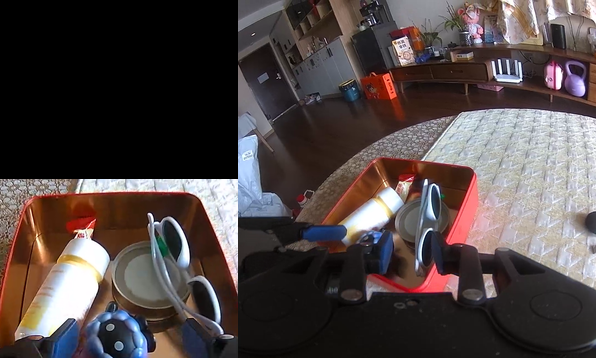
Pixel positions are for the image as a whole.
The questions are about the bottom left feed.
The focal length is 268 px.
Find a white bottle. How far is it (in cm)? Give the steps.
Location: (63, 286)
Endpoints: (42, 283), (89, 309)
Apparent size = √((89 - 42)² + (309 - 283)²) = 54 px
Physical size ≈ 4.3 cm
Depth = focal length × physical size / apparent size = 268 × 4.3 / 54 = 21.3 cm
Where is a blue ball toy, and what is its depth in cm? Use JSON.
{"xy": [116, 343], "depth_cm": 17.2}
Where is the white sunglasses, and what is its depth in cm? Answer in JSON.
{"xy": [184, 268], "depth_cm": 21.9}
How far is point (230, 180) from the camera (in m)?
0.405
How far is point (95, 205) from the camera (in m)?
0.273
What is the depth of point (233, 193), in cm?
38.3
